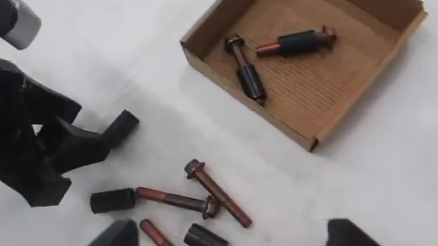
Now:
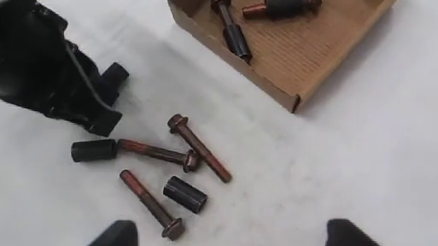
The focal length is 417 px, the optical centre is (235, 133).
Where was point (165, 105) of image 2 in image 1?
[180, 150]
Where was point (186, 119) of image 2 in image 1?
[203, 164]
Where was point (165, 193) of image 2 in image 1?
[185, 241]
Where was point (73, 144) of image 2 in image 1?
[92, 195]
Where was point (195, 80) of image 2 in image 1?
[211, 123]
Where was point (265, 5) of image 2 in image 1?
[279, 44]
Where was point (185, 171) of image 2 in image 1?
[204, 217]
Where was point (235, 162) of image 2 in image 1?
[255, 206]
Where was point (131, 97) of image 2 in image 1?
[145, 144]
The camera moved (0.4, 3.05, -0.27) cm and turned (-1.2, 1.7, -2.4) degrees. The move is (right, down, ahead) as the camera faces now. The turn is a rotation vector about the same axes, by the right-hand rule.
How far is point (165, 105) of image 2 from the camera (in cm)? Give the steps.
Match in image 1: (180, 150)
Lens distortion: small
Corrected for the turn = (180, 150) rotated by (1.2, -1.7, 2.4) degrees = (167, 139)
Disparity in y = 139 - 105 = 34 px
Pixels from centre = 139 - 133 = 6 px
Depth = (focal length · move down - pixels from centre · move ahead) / disparity = (417 · 3.05 - 6 · (-0.27)) / 34 = (1271.85 - (-1.62)) / 34 = 1273.47 / 34 = 37.5 cm
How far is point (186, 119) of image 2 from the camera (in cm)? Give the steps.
Match in image 1: (203, 164)
Lens distortion: small
Corrected for the turn = (203, 164) rotated by (1.2, -1.7, 2.4) degrees = (189, 154)
Disparity in y = 154 - 119 = 35 px
Pixels from centre = 154 - 133 = 21 px
Depth = (focal length · move down - pixels from centre · move ahead) / disparity = (417 · 3.05 - 21 · (-0.27)) / 35 = (1271.85 - (-5.67)) / 35 = 1277.52 / 35 = 36.5 cm
